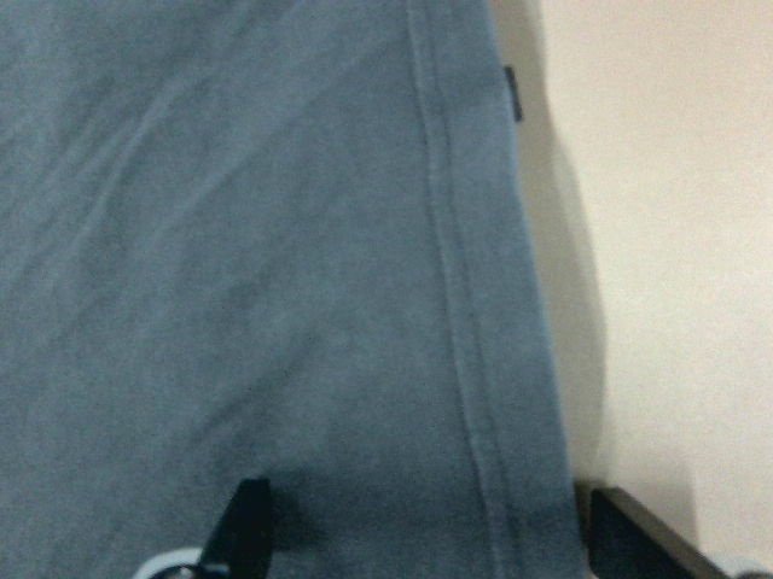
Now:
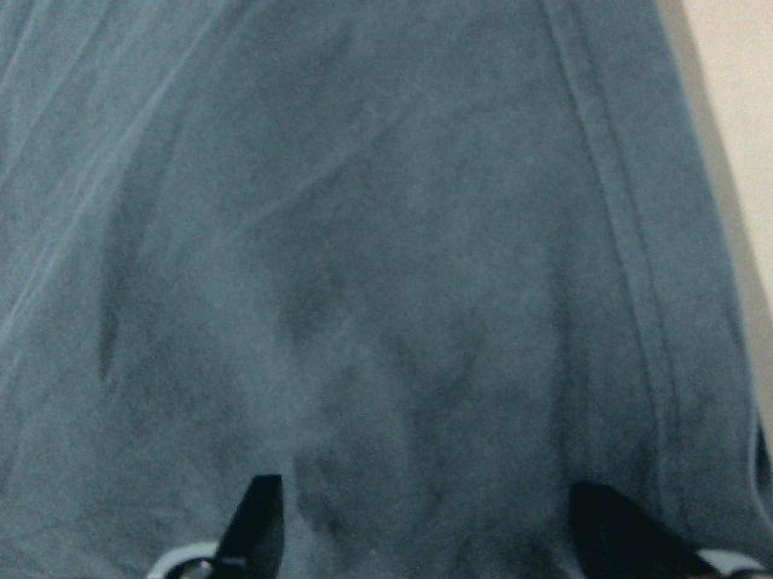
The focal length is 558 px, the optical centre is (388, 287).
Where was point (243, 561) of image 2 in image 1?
on the gripper
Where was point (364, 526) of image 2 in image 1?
out of view
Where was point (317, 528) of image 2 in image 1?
out of view
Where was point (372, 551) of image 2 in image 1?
out of view
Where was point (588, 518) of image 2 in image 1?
out of view
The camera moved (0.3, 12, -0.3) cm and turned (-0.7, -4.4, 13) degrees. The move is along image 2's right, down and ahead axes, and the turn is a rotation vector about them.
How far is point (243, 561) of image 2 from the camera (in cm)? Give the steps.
Same point in image 1: it moves with the camera, so can't triangulate
Depth by eye ≈ 10.7 cm
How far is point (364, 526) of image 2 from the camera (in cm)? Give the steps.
Same point in image 1: out of view, so can't triangulate
Depth by eye ≈ 14.6 cm
